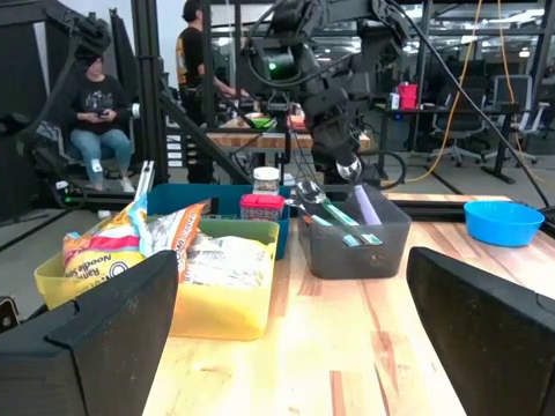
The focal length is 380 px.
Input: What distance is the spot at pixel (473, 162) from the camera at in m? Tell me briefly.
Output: The depth of the spot at pixel (473, 162) is 4.29 m.
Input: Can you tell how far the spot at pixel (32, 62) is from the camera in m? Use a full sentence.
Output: The distance from the camera to the spot at pixel (32, 62) is 2.54 m.
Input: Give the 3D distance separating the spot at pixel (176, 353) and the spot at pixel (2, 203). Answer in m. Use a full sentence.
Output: In the real scene, the spot at pixel (176, 353) and the spot at pixel (2, 203) are separated by 2.88 m, point to point.
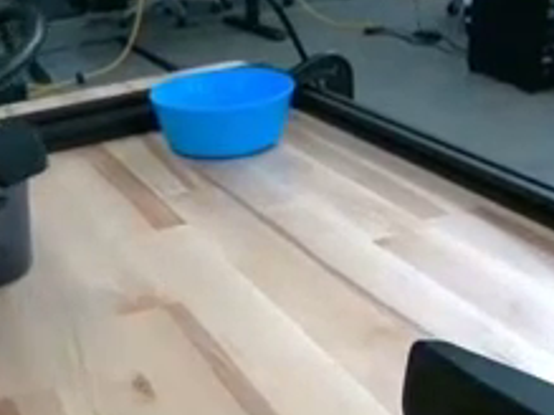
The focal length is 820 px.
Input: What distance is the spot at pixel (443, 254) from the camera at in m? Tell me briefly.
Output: The depth of the spot at pixel (443, 254) is 0.52 m.
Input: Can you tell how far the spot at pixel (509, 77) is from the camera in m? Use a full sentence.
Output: The distance from the camera to the spot at pixel (509, 77) is 3.55 m.
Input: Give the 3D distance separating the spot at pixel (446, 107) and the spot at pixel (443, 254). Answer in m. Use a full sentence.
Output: In the real scene, the spot at pixel (446, 107) and the spot at pixel (443, 254) are separated by 2.99 m, point to point.
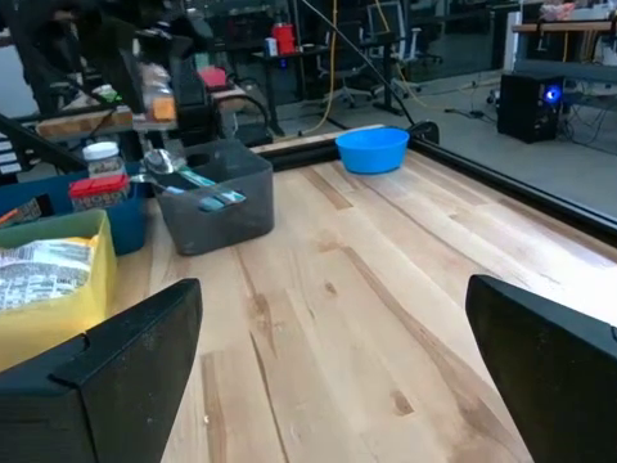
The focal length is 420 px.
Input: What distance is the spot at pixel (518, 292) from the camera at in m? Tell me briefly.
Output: The depth of the spot at pixel (518, 292) is 0.10 m.
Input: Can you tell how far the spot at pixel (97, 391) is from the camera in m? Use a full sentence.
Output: The distance from the camera to the spot at pixel (97, 391) is 0.06 m.
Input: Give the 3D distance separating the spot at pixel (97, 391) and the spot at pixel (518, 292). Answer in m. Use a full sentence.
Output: In the real scene, the spot at pixel (97, 391) and the spot at pixel (518, 292) are separated by 0.09 m, point to point.
